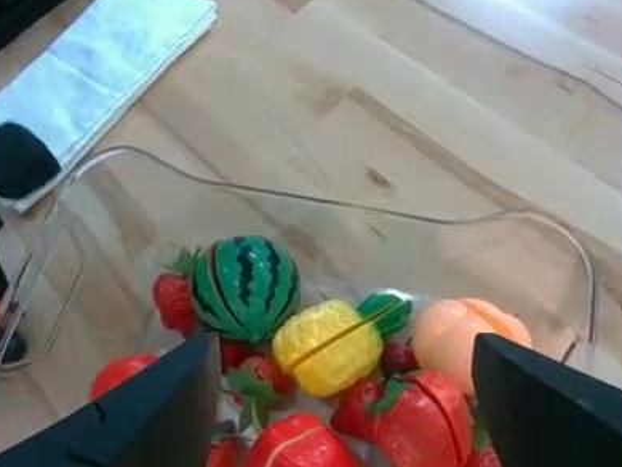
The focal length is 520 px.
(1) how much distance between gripper fingers and the striped melon
Solution: ~17.4 centimeters.
